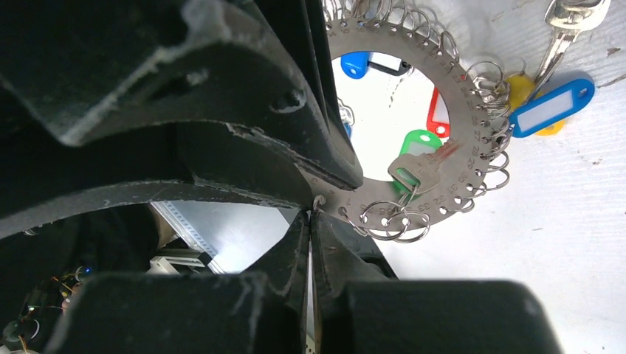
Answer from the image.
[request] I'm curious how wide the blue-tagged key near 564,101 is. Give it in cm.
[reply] Something like 1.9 centimetres.
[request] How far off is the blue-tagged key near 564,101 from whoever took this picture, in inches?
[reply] Close to 7.4 inches.
